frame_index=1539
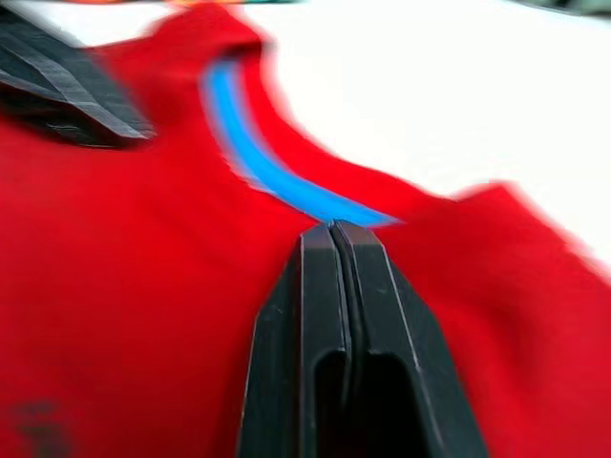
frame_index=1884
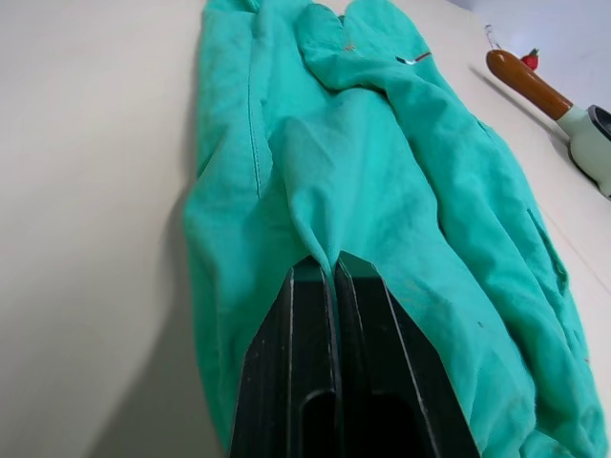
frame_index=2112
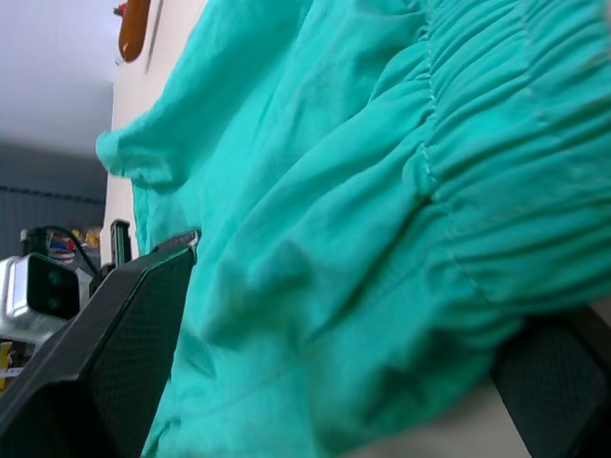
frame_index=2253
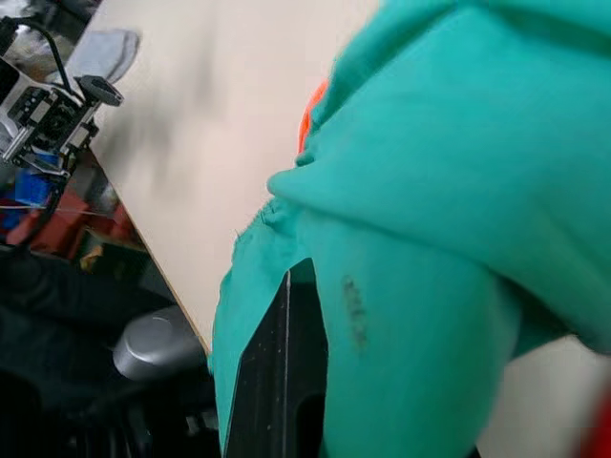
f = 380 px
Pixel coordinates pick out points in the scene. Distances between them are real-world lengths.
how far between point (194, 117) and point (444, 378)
About 40.6 cm apart.
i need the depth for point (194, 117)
Roughly 41.3 cm from the viewpoint.
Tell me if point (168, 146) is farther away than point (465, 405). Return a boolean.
true
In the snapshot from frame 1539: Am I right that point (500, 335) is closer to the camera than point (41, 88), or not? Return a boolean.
true
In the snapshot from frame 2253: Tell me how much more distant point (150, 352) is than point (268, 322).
44.2 cm.
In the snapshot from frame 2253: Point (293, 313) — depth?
Point (293, 313) sits about 6.7 cm away.
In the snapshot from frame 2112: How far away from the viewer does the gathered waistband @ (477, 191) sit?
Around 6.2 cm.
